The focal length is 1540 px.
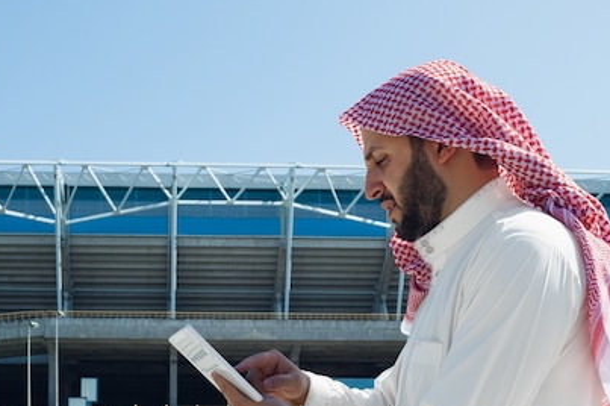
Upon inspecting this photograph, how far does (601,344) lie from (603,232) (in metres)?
0.45

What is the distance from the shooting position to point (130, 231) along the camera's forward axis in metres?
78.3

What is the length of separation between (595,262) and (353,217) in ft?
241

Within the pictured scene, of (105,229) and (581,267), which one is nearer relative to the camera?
(581,267)

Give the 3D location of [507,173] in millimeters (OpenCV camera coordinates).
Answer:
(440, -64, 3348)

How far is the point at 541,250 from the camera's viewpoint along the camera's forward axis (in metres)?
2.97

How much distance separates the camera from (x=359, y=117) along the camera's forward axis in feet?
11.1

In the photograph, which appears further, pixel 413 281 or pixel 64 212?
pixel 64 212

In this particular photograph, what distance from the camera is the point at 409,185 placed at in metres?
3.28

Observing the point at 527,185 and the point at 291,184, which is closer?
the point at 527,185

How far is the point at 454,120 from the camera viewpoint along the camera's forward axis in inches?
129

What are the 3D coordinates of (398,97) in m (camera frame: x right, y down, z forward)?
(0.20, -0.23, 3.31)

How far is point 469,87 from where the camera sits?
340 centimetres

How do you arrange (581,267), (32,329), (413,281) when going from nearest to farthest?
1. (581,267)
2. (413,281)
3. (32,329)

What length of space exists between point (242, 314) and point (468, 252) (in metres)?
76.0

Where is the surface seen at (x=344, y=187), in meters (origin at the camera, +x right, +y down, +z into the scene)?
(2.03, -0.82, 79.53)

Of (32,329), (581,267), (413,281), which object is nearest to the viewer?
(581,267)

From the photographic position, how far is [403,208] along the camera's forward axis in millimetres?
3281

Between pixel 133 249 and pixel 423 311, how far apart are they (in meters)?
76.2

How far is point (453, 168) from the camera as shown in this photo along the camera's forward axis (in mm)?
3304

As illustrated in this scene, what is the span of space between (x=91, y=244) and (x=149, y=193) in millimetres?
3909

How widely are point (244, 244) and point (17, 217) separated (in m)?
11.6

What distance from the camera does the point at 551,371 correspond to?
3025mm
